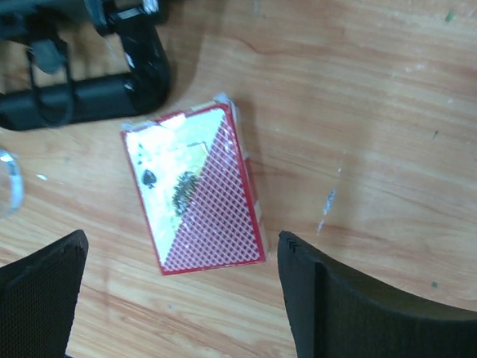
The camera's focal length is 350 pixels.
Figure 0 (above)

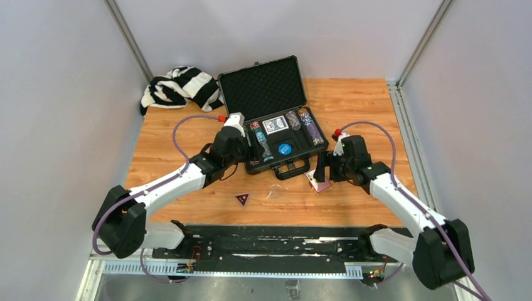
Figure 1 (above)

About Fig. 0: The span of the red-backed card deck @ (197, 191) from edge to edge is 6.5 cm.
